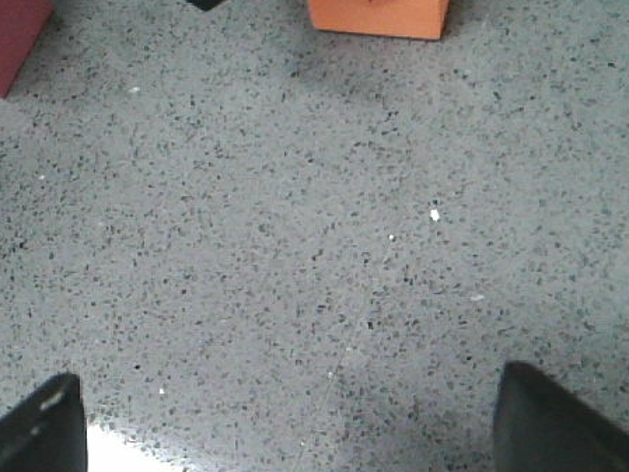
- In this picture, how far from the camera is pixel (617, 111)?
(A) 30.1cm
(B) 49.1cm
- (A)
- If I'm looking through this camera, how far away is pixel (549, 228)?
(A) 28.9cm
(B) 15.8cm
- (A)
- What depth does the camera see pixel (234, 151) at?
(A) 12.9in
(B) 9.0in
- (A)
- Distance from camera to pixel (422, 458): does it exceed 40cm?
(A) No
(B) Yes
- (A)
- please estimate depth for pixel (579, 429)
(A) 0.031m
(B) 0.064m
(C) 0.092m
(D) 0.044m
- (C)
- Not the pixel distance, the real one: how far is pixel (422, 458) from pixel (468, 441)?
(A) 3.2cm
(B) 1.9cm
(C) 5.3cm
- (B)
